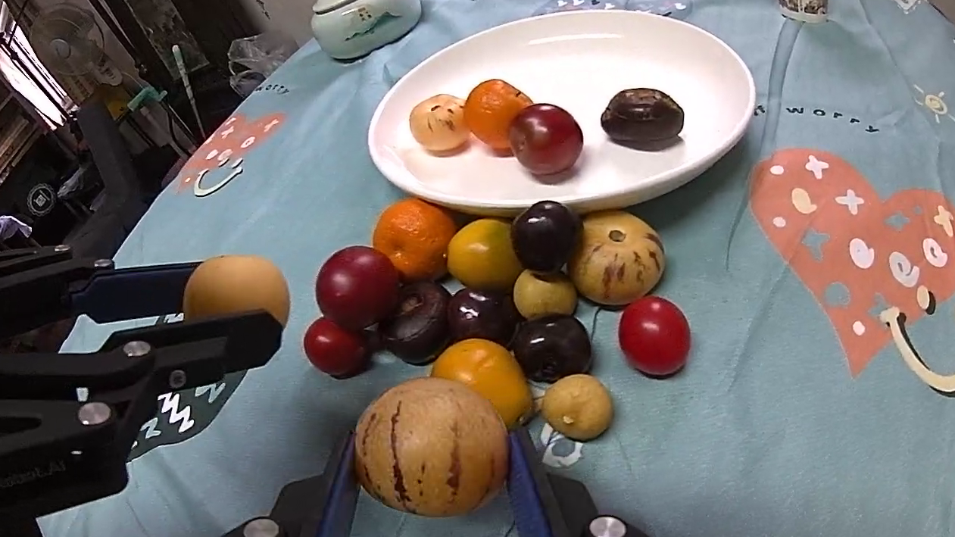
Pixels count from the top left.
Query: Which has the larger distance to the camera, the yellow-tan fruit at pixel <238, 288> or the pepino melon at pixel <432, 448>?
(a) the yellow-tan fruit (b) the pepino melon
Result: (a) the yellow-tan fruit
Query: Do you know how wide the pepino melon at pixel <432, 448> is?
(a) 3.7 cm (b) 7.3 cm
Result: (a) 3.7 cm
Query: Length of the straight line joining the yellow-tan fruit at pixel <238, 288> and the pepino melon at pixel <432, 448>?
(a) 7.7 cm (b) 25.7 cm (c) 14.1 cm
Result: (a) 7.7 cm
